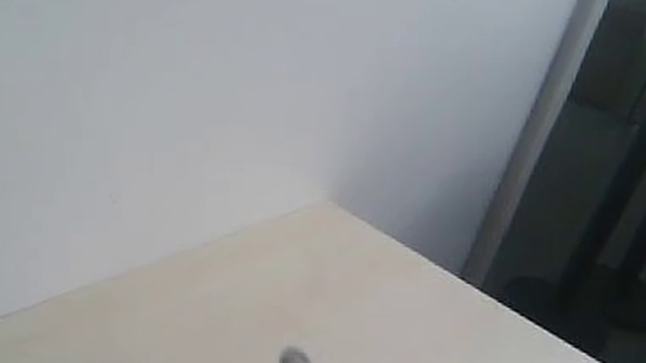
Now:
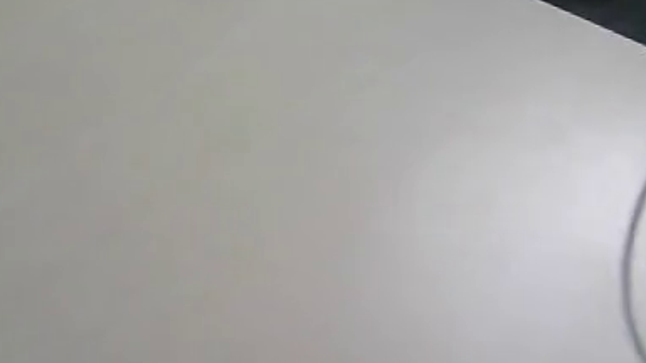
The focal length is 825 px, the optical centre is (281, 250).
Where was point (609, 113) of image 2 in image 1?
out of view
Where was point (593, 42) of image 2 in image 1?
out of view
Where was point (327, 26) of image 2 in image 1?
[386, 352]
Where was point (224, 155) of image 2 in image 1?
out of view
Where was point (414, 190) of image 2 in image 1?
out of view
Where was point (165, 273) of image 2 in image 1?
out of view
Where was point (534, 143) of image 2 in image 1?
out of view
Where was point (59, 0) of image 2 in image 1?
[150, 299]
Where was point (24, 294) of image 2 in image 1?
out of view
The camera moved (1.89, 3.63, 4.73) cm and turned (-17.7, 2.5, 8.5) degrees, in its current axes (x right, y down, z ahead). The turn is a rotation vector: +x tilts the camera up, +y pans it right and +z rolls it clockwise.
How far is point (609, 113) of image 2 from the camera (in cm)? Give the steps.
Match in image 1: out of view, so can't triangulate
Estimated depth: about 65.6 cm
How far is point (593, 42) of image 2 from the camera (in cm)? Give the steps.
Match in image 1: out of view, so can't triangulate
Estimated depth: about 72.7 cm
